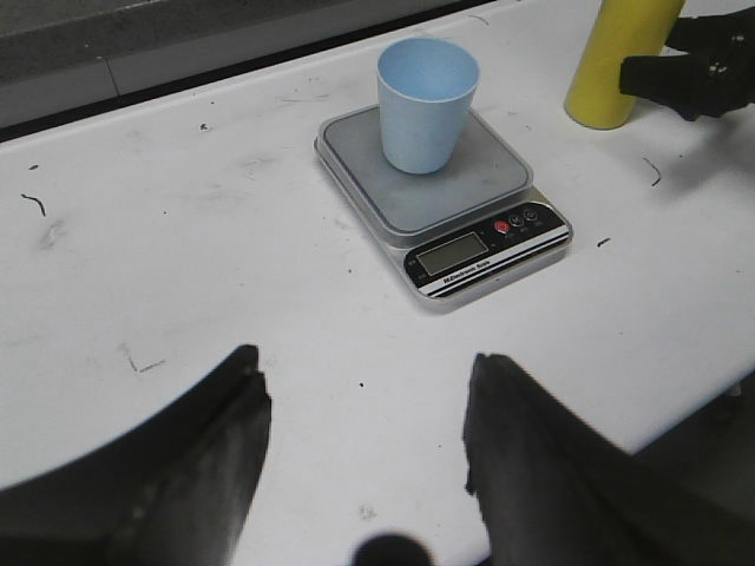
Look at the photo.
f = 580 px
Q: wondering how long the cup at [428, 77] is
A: The estimate for the length of the cup at [428, 77] is 10 cm.
